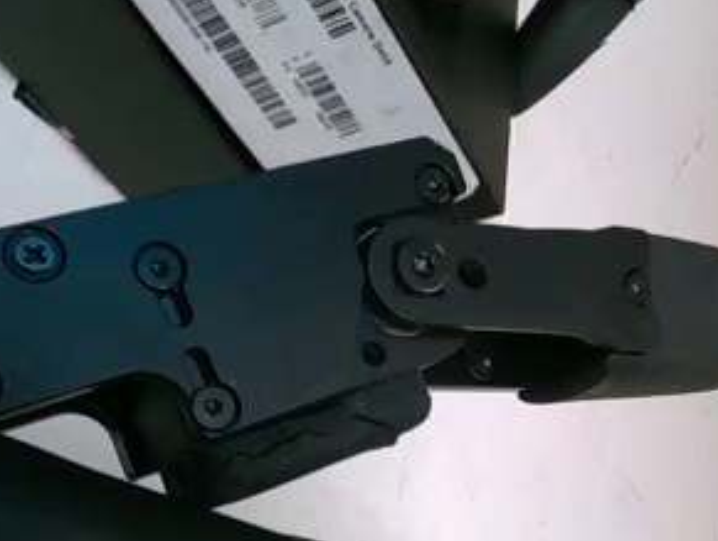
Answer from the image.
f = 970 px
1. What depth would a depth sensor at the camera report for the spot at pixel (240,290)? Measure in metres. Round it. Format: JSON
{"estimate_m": 0.08}
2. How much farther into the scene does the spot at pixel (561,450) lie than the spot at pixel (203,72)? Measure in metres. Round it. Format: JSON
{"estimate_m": 0.21}
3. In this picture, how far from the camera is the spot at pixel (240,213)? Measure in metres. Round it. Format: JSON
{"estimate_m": 0.08}
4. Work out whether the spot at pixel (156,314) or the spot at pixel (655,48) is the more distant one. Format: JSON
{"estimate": "spot at pixel (655,48)"}
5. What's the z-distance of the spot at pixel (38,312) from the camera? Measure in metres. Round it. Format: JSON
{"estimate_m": 0.07}
